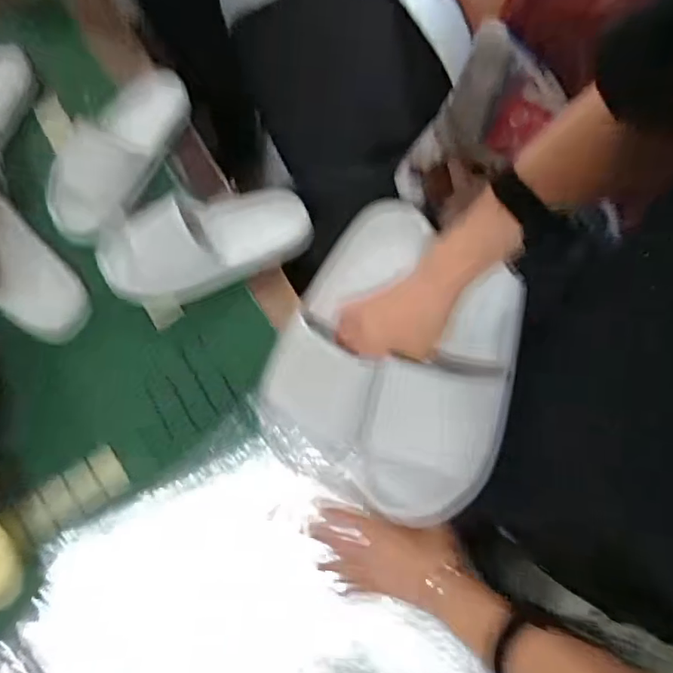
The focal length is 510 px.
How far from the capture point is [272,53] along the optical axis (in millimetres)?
1246

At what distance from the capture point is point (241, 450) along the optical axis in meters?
0.568

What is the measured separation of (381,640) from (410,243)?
408 mm

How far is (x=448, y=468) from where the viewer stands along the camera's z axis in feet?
1.472

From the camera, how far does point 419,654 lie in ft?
1.699

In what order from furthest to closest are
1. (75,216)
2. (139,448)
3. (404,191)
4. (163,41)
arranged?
(163,41)
(404,191)
(75,216)
(139,448)

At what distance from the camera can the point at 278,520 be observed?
1.797ft

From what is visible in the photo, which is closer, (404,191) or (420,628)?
(420,628)

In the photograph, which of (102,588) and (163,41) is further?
(163,41)

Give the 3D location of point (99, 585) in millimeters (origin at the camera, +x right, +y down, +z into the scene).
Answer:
(-245, 258, 524)

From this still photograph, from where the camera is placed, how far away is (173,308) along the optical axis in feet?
2.136

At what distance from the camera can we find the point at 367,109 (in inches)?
53.14

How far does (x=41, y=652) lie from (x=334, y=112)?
4.180 feet

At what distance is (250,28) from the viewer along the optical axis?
121.0cm

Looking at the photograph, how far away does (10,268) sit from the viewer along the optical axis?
2.093ft

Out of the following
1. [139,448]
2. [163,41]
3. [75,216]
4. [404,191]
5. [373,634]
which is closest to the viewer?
[373,634]

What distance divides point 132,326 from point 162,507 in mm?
237

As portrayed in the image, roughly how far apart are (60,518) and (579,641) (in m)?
0.526

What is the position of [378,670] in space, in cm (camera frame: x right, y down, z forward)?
(4.2, 33.8, 51.3)

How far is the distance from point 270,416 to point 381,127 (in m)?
1.120

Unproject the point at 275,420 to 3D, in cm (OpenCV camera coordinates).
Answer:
(-5.8, 7.9, 47.9)

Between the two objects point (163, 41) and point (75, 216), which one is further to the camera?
point (163, 41)

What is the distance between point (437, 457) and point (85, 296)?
487 mm
